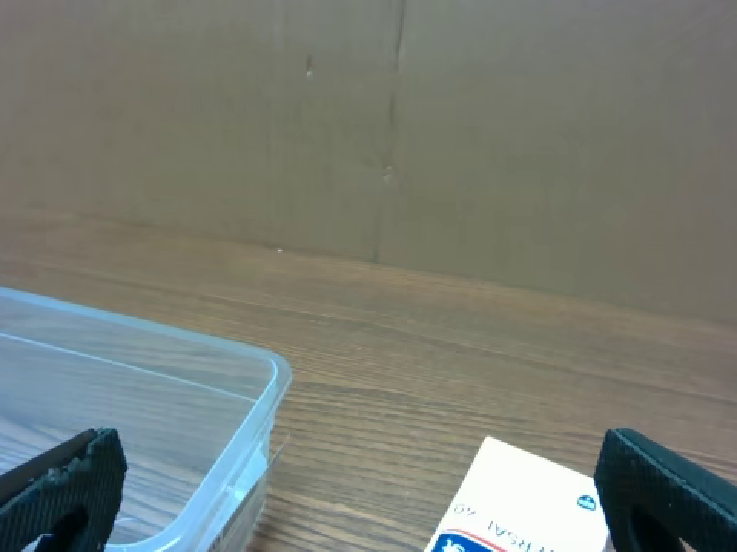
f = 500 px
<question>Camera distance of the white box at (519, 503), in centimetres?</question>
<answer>Depth: 27.8 cm.</answer>
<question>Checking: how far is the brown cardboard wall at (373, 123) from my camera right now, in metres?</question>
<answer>Around 0.573 m.</answer>
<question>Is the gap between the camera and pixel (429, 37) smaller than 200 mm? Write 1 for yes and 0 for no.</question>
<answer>0</answer>
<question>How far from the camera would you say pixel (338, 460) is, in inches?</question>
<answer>It's 13.4 in away.</answer>
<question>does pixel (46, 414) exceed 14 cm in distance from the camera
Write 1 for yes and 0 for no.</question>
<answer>1</answer>
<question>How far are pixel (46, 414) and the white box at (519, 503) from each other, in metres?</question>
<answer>It's about 0.322 m.</answer>
